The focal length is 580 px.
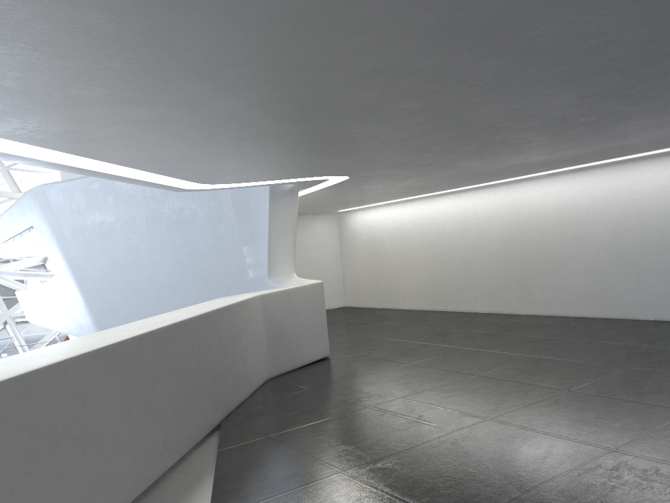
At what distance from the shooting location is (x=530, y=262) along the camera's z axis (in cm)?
1643

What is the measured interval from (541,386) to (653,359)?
8.38ft

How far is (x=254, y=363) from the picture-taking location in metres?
10.6

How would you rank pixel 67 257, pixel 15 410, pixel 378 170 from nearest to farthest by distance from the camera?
1. pixel 15 410
2. pixel 378 170
3. pixel 67 257

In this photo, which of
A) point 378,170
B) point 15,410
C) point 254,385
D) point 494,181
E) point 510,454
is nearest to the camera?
point 15,410

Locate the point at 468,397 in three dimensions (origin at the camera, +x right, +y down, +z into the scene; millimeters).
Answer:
(2001, 2197, 8718)

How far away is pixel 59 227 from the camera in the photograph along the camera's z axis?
69.0ft

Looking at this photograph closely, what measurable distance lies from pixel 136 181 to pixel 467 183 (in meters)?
9.64

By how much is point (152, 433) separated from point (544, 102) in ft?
19.7

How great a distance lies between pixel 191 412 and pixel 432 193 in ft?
40.5

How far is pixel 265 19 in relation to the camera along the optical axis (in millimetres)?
3551

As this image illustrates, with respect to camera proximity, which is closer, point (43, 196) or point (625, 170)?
point (625, 170)

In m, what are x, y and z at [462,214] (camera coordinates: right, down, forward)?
(4.04, -1.17, 18.32)

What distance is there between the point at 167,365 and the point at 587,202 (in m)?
11.8

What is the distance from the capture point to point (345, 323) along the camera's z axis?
18.5m

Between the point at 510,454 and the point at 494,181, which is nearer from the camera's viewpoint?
the point at 510,454

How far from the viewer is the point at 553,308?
16.0m

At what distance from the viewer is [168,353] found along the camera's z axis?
7.22m

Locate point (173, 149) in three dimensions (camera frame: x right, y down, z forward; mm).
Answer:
(-1913, -1215, 6883)

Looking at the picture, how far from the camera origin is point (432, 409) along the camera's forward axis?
27.3 feet

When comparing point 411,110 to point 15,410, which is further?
point 411,110

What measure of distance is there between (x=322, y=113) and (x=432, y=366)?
646 centimetres

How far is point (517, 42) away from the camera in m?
4.64
